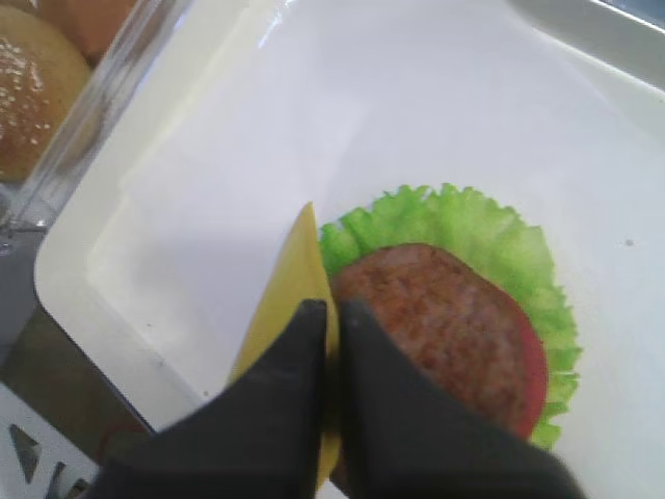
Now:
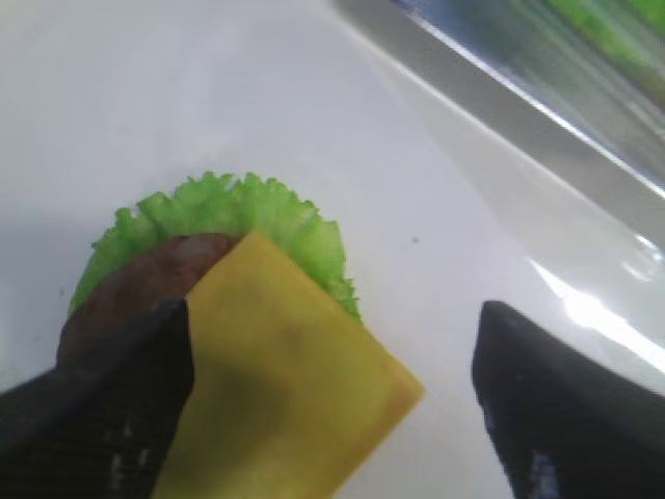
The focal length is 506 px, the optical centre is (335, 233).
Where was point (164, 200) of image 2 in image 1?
[364, 214]
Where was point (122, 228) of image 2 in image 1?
[327, 241]
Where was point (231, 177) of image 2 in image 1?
[426, 188]
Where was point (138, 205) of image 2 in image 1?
[340, 220]
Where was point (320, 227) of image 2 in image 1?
[522, 232]
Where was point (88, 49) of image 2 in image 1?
[288, 84]
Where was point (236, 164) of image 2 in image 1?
[428, 176]
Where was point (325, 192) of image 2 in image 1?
[520, 197]
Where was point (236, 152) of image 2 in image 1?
[425, 164]
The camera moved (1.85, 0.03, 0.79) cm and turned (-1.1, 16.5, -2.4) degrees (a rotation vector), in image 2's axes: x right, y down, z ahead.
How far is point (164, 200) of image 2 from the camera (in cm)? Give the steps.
Match in image 1: (364, 214)
Lens distortion: small
Without the rotation = (364, 214) rotated by (1.1, -16.5, 2.4) degrees = (217, 202)
Parallax in x = 217 - 164 = 53 px
Pixels from centre = 217 - 335 = -118 px
Depth = (focal length · move right - pixels from centre · move ahead) / parallax = (506 · 1.85 - (-118) · 0.79) / 53 = (936.1 - (-93.22)) / 53 = 1029.32 / 53 = 19.4 cm
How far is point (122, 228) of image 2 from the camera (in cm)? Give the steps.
Match in image 1: (327, 241)
Lens distortion: small
Without the rotation = (327, 241) rotated by (1.1, -16.5, 2.4) degrees = (176, 228)
Parallax in x = 176 - 122 = 54 px
Pixels from centre = 176 - 335 = -159 px
Depth = (focal length · move right - pixels from centre · move ahead) / parallax = (506 · 1.85 - (-159) · 0.79) / 54 = (936.1 - (-125.61)) / 54 = 1061.71 / 54 = 19.7 cm
